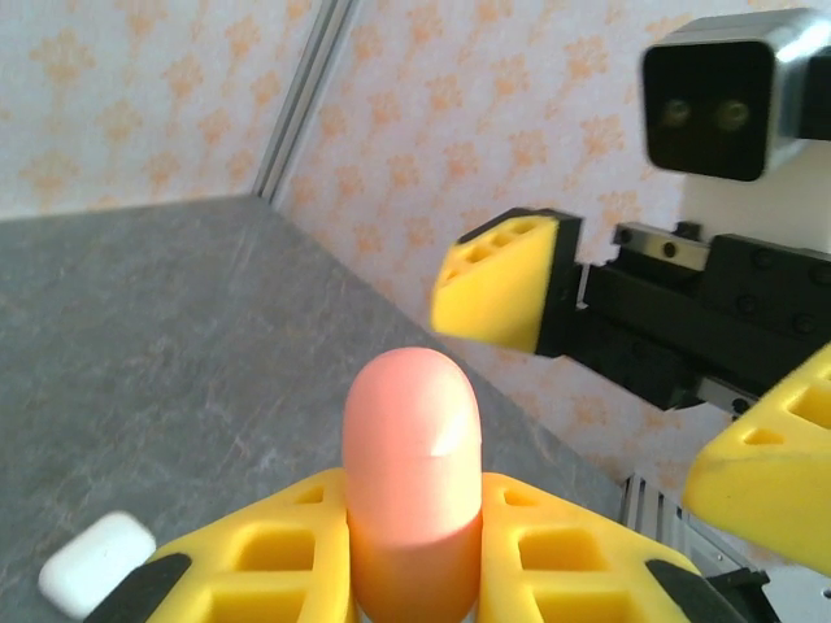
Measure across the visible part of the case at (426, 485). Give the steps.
Real span ≈ 2.0 cm
Opposite edges: (344, 485), (482, 485)
Apparent span = 482 − 344 = 138 px
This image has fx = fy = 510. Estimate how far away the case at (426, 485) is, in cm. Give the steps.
Distance = focal length × real span / apparent span = 510 × 2.0 / 138 = 7.4 cm
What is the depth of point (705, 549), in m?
0.663
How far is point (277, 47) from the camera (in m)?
0.703
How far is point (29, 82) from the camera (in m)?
0.482
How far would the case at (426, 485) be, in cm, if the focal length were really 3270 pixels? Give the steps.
Distance = focal length × real span / apparent span = 3270 × 2.0 / 138 = 47.4 cm
